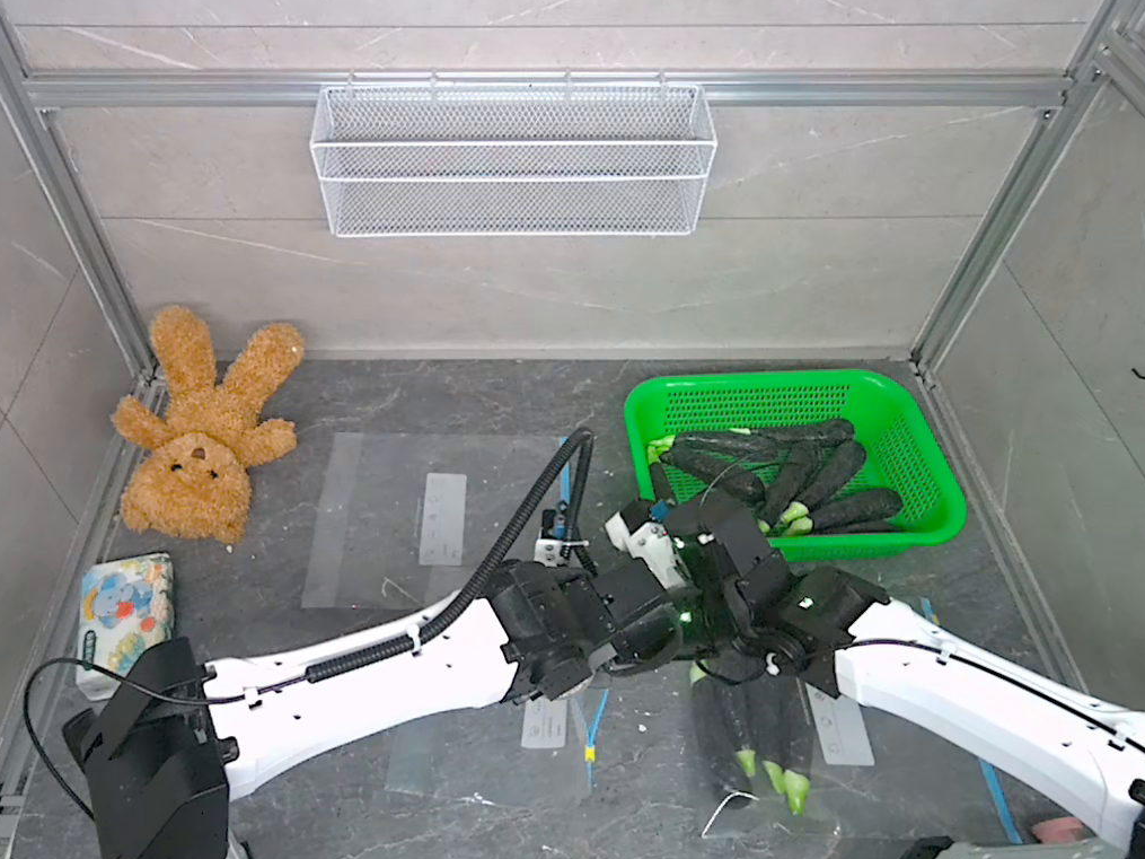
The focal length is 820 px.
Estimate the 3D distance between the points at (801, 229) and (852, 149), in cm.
12.0
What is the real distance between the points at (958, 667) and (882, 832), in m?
0.40
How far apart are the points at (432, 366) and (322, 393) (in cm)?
16.6
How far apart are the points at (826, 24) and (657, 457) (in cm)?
53.3
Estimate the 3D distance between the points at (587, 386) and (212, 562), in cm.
56.4
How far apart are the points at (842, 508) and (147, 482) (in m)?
0.85
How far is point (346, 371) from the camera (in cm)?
121.9
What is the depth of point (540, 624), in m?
0.53
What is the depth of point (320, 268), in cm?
115.3
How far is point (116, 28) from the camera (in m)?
0.90
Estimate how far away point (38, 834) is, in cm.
81.9
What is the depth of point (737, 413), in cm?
111.1
